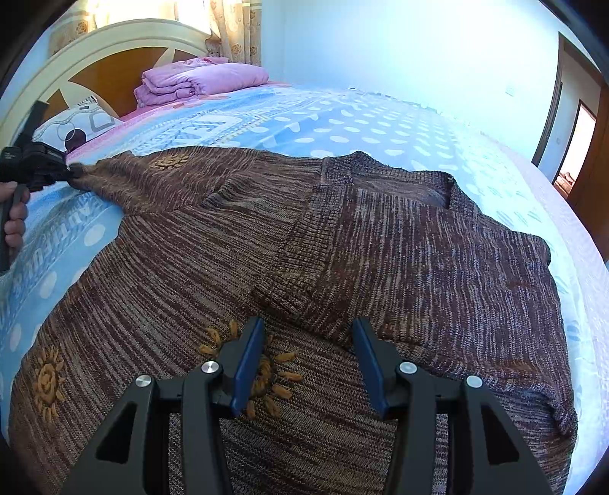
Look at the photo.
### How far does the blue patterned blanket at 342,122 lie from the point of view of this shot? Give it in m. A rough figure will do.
0.41

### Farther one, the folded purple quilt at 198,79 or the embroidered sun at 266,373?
folded purple quilt

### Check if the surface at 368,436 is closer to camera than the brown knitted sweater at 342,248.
yes

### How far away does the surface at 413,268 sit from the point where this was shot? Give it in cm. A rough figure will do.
14

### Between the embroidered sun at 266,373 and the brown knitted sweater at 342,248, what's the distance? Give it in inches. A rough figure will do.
4

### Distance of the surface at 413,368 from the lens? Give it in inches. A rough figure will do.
3

